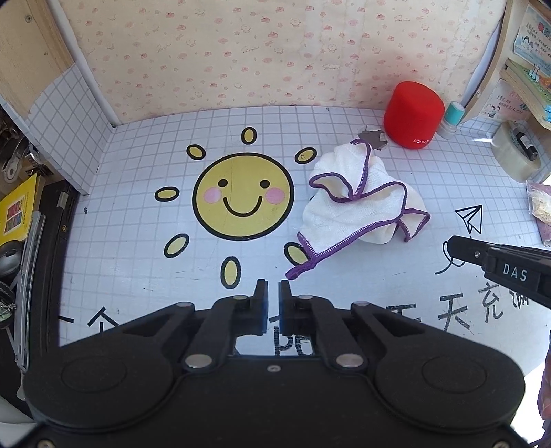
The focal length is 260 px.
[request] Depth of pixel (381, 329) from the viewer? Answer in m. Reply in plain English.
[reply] From the viewpoint of this photo, pixel (381, 329) is 0.072 m away.
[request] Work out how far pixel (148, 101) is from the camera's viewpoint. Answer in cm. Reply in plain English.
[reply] Seen from the camera, pixel (148, 101) lies at a depth of 32.5 cm.
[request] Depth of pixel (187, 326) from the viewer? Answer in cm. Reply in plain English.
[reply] Looking through the camera, pixel (187, 326) is about 8.4 cm away.
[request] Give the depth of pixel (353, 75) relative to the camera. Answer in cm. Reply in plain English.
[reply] In camera coordinates, pixel (353, 75) has a depth of 30.2 cm.
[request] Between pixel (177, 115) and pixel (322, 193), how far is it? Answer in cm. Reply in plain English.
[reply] The Euclidean distance from pixel (322, 193) to pixel (177, 115) measures 26.1 cm.
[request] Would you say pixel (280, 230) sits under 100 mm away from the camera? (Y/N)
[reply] N
